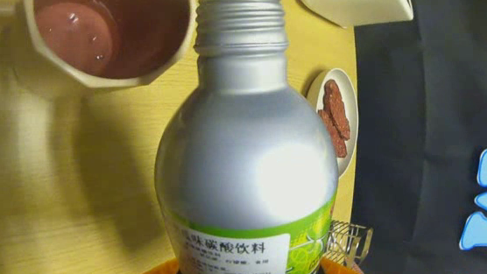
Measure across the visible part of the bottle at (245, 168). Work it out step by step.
Real size ≈ 5.7 cm
Opposite edges: (158, 154), (336, 184)
Size in pixels = √((336 − 158)² + (184 − 154)²) = 181 px
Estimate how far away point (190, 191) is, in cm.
7.9
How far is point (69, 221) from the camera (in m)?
0.191
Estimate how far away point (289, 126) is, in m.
0.080
